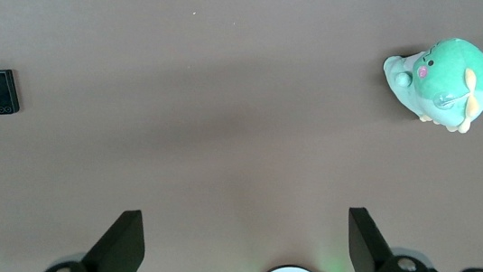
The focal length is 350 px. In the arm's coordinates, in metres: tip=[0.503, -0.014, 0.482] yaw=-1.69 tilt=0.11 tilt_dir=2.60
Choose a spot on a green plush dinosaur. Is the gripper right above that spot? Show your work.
Green plush dinosaur: at (442, 83)
Where the gripper would land: (272, 63)
Error right in the image ≈ 0.234 m
Error up in the image ≈ -0.004 m
Image right, in the arm's axes = (cos(yaw), sin(yaw)) = (cos(-1.69), sin(-1.69)) = (-0.119, -0.993)
Image up, in the arm's axes = (-sin(yaw), cos(yaw)) = (0.993, -0.119)
Move = error right * image right + error up * image up = 0.234 * (-0.119, -0.993) + (-0.004) * (0.993, -0.119) = (-0.032, -0.232) m
New position = tip + move = (0.503, -0.014) + (-0.032, -0.232) = (0.471, -0.246) m
Distance to move = sqrt((-0.032)^2 + (-0.232)^2) = 0.234 m
Lined up (within 0.02 m)? 0.234 >= 0.02, so no
